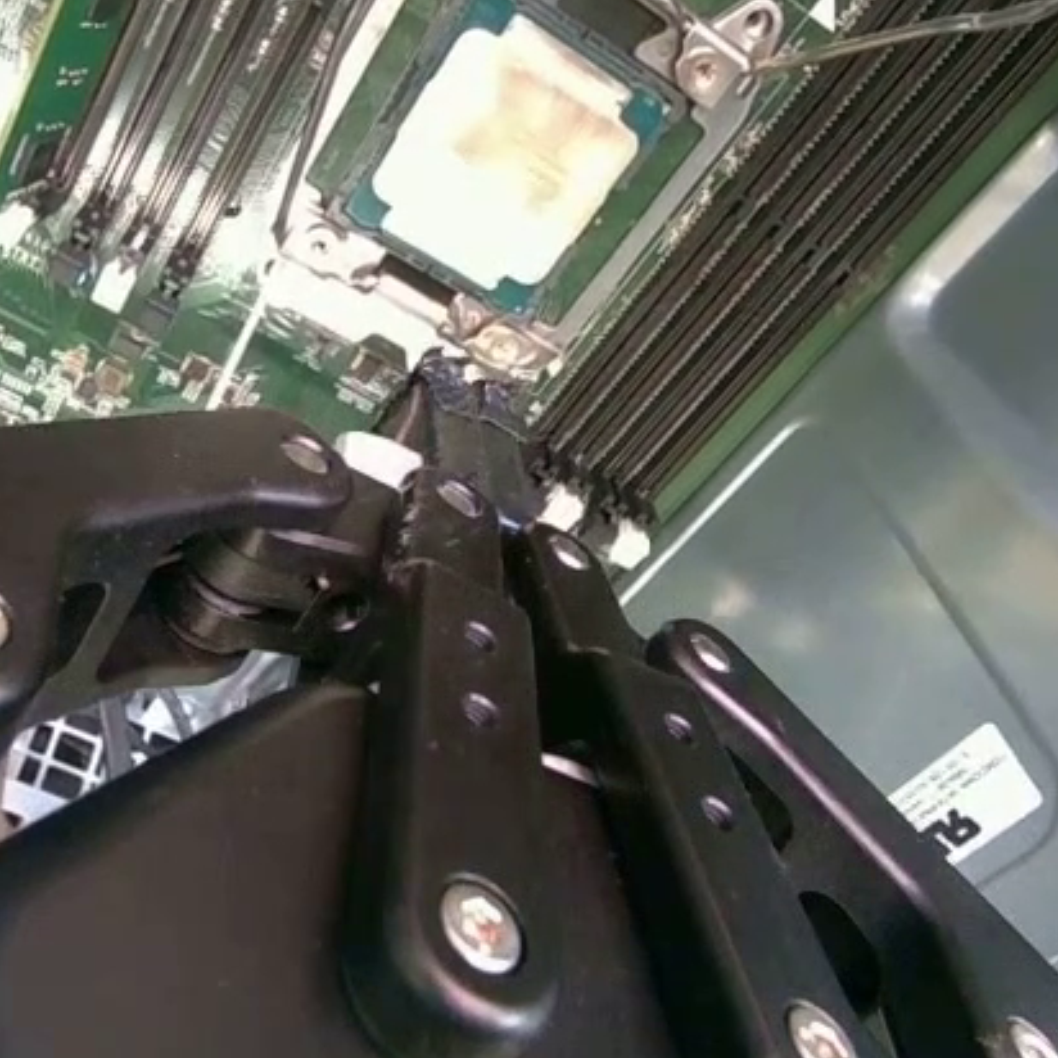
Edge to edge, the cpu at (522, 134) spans 0.043 meters.
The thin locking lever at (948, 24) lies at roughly 0.193 meters from the camera.
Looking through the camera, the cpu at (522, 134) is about 0.202 meters away.
